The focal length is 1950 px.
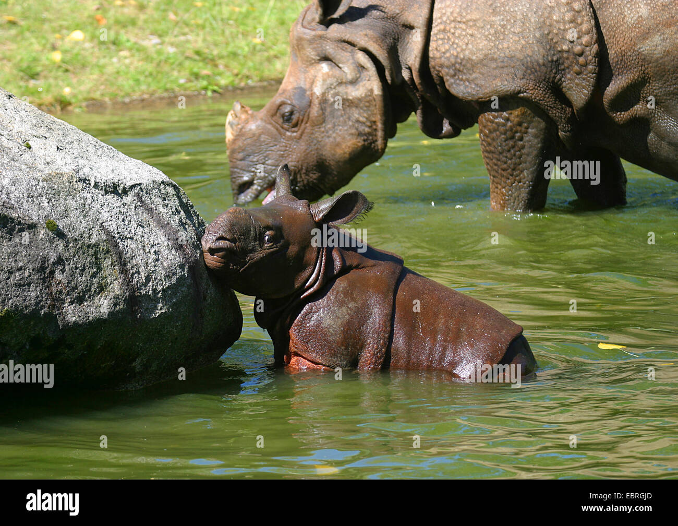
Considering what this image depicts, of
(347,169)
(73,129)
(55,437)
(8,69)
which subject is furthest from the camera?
(8,69)

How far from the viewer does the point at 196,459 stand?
8.35 meters

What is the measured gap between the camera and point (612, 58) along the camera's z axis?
15.9 m

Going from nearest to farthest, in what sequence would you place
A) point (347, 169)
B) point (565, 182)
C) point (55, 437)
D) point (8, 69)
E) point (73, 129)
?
point (55, 437) → point (73, 129) → point (347, 169) → point (565, 182) → point (8, 69)

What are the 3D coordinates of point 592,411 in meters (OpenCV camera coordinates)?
(1.23, 0.72, 9.46)

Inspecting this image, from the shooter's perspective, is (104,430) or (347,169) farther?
(347,169)

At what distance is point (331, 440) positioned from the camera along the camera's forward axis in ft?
29.0

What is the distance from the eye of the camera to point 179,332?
406 inches

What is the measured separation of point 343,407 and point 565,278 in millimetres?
5730

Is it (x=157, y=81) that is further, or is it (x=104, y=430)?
(x=157, y=81)

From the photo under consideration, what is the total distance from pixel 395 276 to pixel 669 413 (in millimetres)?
2235

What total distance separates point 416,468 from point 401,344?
113 inches

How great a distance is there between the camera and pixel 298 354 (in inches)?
430

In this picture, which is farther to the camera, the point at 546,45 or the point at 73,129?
the point at 546,45

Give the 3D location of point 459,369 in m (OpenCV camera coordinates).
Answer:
(0.67, 0.59, 10.78)

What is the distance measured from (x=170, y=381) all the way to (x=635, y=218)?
873cm

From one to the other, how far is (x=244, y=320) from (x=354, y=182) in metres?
9.43

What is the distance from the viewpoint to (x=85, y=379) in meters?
9.86

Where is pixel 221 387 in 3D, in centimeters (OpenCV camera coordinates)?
(-65, 69, 1071)

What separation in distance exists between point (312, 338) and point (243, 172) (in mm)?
9618

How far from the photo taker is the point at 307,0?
4097cm

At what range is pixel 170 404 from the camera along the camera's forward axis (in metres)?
9.99

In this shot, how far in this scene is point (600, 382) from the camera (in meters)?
10.6
